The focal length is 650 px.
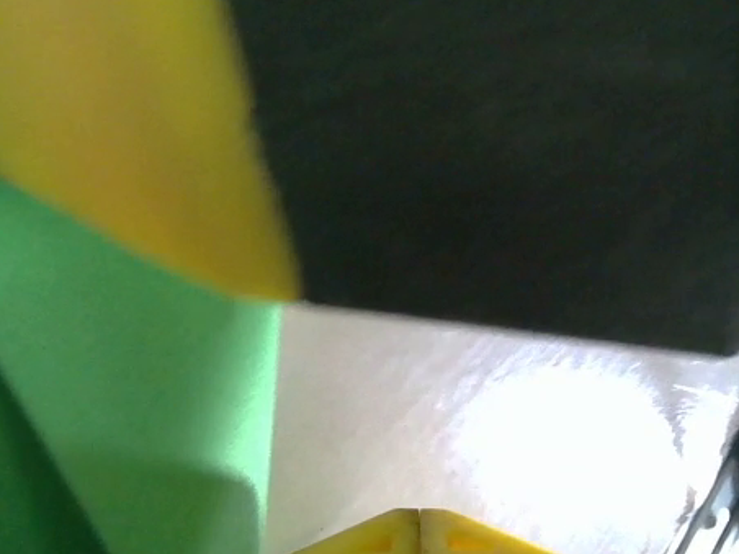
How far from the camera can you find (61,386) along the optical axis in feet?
0.228

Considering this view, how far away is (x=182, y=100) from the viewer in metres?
0.039

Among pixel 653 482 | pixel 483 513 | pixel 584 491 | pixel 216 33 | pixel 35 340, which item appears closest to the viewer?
pixel 216 33

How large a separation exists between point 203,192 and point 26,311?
37 millimetres

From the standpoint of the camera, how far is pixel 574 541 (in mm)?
156

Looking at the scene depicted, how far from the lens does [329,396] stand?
0.098 metres

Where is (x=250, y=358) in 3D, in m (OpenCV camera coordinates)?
(-0.015, 0.010, 0.083)

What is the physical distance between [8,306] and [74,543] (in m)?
0.028

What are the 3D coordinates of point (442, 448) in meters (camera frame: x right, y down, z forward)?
(0.014, 0.032, 0.118)

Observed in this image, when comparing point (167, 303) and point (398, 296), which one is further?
point (167, 303)

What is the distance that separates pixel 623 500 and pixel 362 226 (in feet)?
0.534

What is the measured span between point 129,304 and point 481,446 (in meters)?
0.078

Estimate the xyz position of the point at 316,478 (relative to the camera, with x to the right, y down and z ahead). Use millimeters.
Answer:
(-8, 31, 98)

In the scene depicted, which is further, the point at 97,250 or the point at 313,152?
the point at 97,250

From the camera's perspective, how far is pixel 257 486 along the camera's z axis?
0.086 meters

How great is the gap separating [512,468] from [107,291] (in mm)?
94

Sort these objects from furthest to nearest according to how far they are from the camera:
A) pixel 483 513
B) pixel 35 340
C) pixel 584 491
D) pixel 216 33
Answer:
pixel 584 491
pixel 483 513
pixel 35 340
pixel 216 33

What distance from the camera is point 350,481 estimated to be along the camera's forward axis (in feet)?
0.338

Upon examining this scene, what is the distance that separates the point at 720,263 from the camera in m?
0.041

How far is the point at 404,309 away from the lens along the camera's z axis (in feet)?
0.141

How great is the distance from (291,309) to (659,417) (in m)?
0.136

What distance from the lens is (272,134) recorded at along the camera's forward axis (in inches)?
1.54

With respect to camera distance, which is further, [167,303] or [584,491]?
[584,491]
